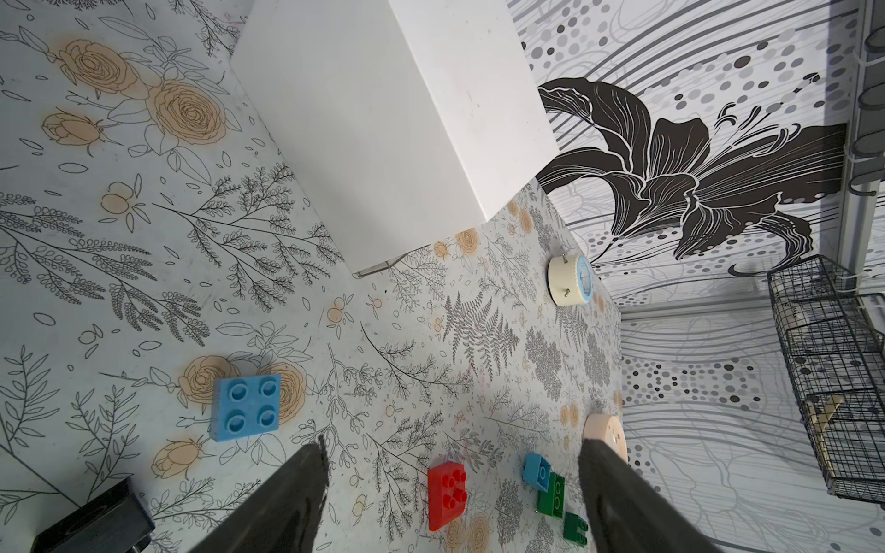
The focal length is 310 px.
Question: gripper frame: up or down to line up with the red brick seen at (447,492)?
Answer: down

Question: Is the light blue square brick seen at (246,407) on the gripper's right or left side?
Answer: left

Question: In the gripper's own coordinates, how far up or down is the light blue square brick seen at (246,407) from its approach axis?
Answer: down by 5.9 cm

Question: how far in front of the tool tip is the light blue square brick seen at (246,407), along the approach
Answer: ~7.0 cm

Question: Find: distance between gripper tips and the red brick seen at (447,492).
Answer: ~23.5 cm

